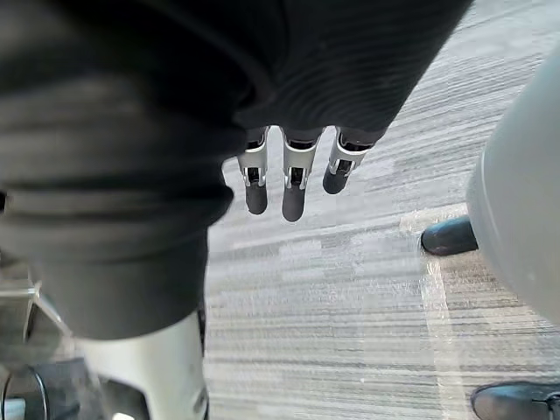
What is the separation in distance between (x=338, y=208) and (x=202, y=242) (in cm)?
55.6

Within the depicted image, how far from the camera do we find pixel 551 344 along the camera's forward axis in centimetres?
40.8

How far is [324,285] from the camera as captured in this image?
1.921 ft

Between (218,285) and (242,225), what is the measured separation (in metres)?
0.177

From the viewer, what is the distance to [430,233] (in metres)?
0.498

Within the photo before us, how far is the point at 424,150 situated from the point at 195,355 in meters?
0.606

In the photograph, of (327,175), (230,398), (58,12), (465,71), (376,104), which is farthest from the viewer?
(230,398)

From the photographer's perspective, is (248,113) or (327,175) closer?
(248,113)

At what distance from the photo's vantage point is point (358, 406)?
0.524 metres

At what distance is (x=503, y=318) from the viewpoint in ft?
1.452

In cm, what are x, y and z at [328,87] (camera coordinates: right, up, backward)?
(1.4, 3.4, -6.5)

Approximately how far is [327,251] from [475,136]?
1.194ft

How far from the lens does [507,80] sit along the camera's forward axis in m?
0.503

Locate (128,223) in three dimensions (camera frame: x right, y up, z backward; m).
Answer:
(-0.027, 0.000, -0.049)

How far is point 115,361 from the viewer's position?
57 mm

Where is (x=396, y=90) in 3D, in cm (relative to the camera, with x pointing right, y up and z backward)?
(3.3, 3.5, -7.0)

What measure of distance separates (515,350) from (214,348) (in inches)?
24.59

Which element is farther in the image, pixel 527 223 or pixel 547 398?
pixel 547 398

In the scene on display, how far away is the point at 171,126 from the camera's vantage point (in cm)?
4.5

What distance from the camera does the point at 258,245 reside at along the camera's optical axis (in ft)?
2.220

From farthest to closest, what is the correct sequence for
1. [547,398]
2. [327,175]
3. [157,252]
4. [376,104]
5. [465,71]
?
1. [465,71]
2. [547,398]
3. [327,175]
4. [376,104]
5. [157,252]

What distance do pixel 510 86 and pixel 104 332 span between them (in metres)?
0.719

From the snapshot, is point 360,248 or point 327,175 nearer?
point 327,175
